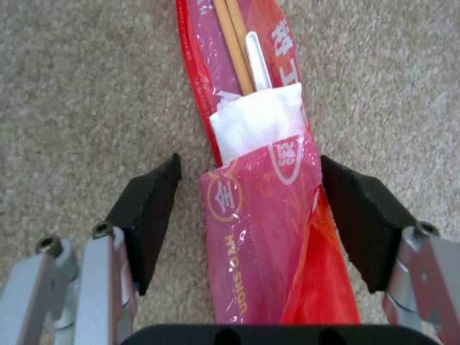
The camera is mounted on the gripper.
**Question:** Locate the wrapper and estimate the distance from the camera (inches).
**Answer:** (268, 191), 4.2 inches

